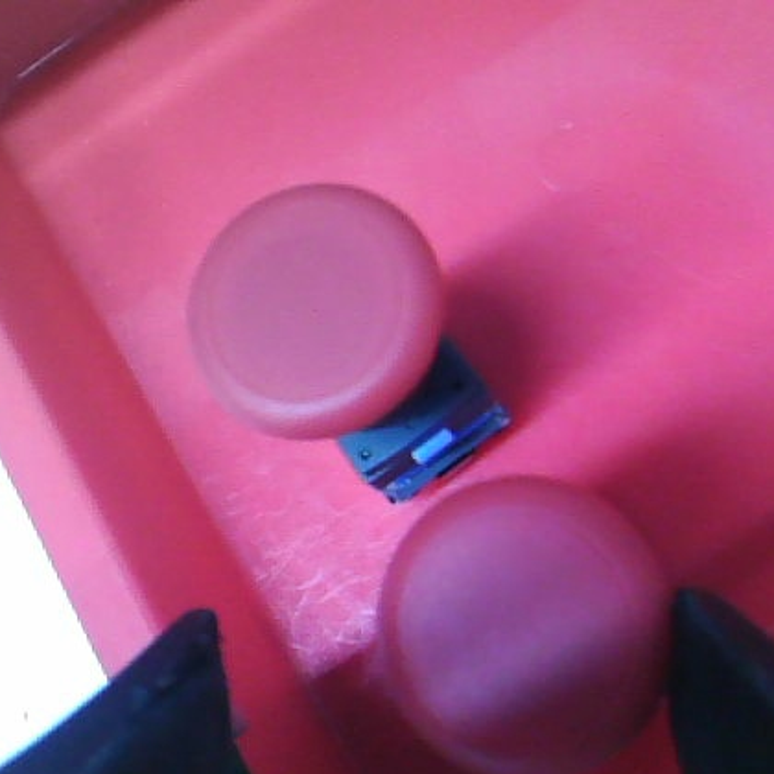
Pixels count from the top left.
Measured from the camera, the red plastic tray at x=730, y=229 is 19.8 centimeters away.
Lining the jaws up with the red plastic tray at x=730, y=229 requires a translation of 6.0 centimeters to the right and 4.0 centimeters up.
